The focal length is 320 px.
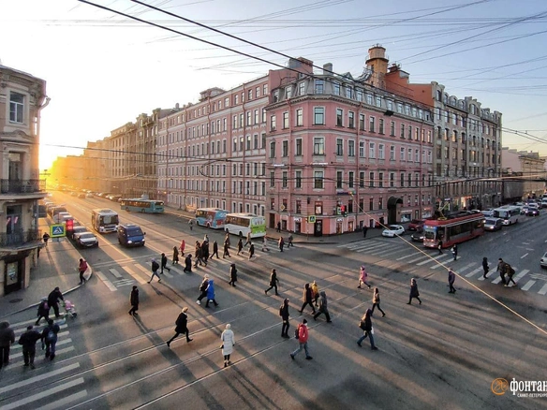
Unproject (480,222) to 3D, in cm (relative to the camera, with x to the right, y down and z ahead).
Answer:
(2387, 199, 3651)

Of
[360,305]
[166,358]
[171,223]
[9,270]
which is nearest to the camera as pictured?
[166,358]

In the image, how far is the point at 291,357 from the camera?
11092mm

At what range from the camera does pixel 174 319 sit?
577 inches

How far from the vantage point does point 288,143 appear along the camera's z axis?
3840cm

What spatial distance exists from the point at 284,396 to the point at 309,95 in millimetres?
32278

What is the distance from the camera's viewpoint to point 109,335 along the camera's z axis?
13006 millimetres

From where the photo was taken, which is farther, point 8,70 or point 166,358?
point 8,70

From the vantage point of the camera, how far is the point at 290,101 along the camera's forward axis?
124ft

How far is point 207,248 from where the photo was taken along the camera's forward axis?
24753 millimetres

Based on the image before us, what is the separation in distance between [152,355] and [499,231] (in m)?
44.2

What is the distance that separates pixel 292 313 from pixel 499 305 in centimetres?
1065

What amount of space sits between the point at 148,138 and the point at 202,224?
4302cm

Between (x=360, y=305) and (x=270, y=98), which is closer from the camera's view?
(x=360, y=305)

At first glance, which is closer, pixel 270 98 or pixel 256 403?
pixel 256 403

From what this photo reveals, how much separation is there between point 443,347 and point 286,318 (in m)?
5.92

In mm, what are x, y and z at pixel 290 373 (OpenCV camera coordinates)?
(556, 5351, 10210)

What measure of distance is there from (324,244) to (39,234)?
77.4 feet

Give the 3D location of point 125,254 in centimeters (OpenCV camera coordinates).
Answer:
(-1285, 428, 2828)

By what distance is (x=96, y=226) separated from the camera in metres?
40.5

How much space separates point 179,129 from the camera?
65088 millimetres

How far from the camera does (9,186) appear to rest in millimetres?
18786

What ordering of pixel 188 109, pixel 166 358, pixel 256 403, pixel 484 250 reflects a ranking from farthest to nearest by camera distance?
pixel 188 109, pixel 484 250, pixel 166 358, pixel 256 403
